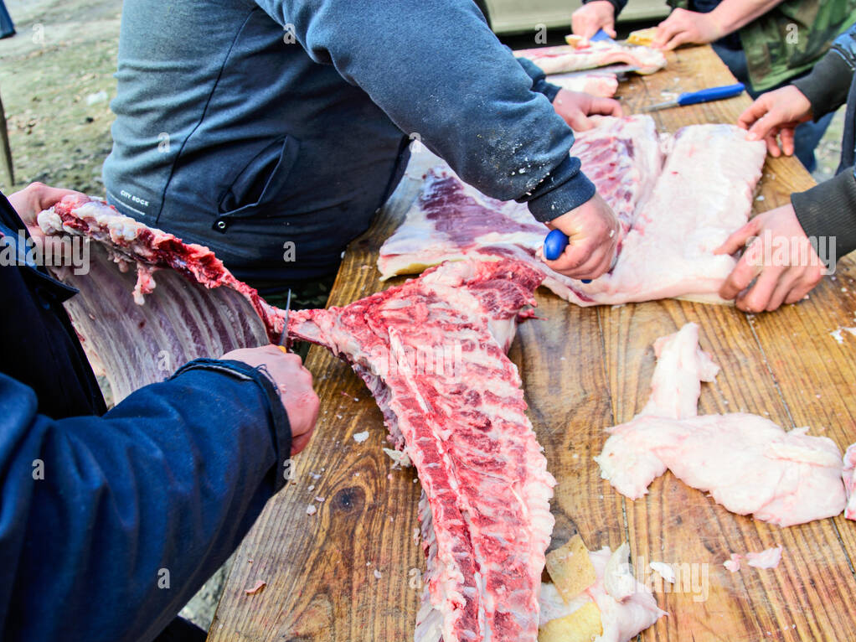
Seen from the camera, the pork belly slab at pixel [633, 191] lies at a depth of 1570 millimetres.
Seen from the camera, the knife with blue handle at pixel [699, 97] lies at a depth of 1873 millimetres.
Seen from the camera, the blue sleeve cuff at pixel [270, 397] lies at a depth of 929 millimetres.
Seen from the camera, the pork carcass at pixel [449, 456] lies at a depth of 1145 millimetres.
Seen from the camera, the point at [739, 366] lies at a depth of 1313 millimetres.
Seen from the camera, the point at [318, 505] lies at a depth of 1174 millimetres.
